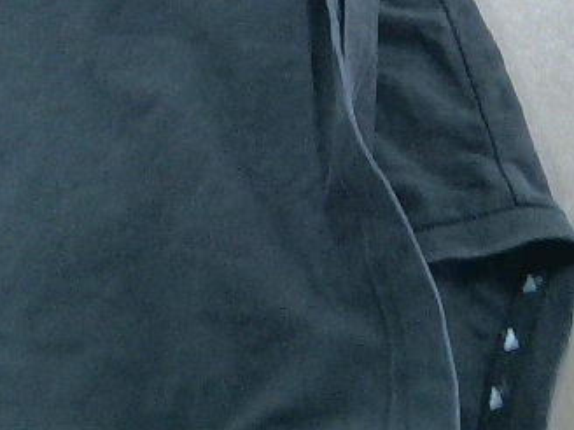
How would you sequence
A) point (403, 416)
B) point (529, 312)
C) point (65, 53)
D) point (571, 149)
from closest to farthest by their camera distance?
point (403, 416), point (529, 312), point (571, 149), point (65, 53)

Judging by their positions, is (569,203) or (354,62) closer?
(569,203)

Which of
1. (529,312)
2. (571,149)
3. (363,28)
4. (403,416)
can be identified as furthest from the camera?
(363,28)

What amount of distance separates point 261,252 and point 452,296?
0.068 m

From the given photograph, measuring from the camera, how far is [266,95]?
312mm

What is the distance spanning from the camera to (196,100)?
31.5cm

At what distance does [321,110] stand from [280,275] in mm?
66

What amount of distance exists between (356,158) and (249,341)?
7.4 cm

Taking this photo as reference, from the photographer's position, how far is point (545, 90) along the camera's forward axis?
1.017ft

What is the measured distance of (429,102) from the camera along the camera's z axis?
1.013ft

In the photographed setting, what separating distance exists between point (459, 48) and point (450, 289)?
98 mm

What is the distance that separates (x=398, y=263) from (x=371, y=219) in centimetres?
1.8

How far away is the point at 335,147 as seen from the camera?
0.963ft

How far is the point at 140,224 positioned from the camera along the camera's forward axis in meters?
0.301

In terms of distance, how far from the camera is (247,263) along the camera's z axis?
0.939 ft

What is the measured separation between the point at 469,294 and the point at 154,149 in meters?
0.129

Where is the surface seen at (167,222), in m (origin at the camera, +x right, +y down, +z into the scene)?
(-0.044, 0.003, 0.298)

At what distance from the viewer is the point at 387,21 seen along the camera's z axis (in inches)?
12.87

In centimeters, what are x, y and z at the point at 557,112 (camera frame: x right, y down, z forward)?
(10.3, -3.9, 30.6)

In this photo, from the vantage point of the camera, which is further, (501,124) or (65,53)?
(65,53)

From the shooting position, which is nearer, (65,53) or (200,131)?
(200,131)

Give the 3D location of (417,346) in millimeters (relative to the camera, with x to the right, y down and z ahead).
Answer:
(43, 43, 265)

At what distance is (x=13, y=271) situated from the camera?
30.4 centimetres
